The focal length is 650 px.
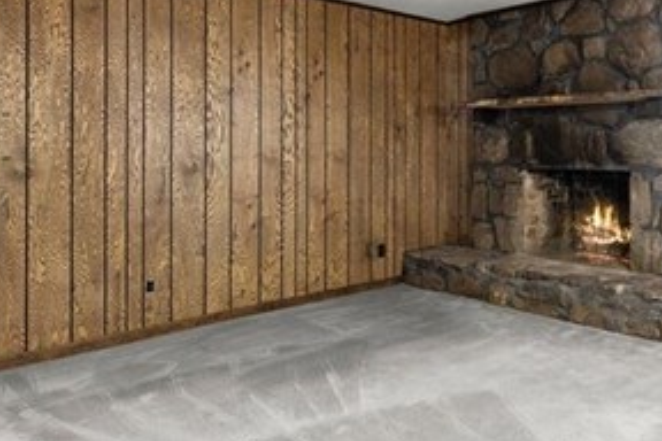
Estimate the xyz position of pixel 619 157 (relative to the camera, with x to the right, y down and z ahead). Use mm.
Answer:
(2086, -449, 4393)

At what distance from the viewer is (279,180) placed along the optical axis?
192 inches

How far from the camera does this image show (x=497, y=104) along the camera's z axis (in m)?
5.06

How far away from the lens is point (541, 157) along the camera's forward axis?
5.06m

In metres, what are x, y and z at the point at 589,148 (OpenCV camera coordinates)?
(1.96, -0.54, 4.62)

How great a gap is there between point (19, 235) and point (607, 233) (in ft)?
13.4

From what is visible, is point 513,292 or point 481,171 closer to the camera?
point 513,292

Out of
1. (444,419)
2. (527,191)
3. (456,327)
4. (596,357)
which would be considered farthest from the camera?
(527,191)

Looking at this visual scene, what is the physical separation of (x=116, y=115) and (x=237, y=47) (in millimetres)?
945

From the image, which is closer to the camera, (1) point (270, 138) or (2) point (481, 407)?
(2) point (481, 407)

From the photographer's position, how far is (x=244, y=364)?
375 centimetres

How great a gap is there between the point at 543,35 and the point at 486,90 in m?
0.76

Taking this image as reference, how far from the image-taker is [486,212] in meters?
5.58

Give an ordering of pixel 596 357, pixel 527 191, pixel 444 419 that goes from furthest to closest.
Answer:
pixel 527 191, pixel 596 357, pixel 444 419

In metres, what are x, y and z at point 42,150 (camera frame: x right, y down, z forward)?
(-1.57, -0.42, 3.94)

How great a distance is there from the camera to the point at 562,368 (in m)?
3.39

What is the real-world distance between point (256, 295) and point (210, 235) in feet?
1.86

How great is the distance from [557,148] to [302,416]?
3032 mm

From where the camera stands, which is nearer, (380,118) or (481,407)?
(481,407)

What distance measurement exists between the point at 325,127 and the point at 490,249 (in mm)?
1789

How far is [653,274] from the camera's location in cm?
420

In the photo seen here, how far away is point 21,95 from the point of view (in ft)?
12.6

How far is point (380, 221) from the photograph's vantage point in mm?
5510
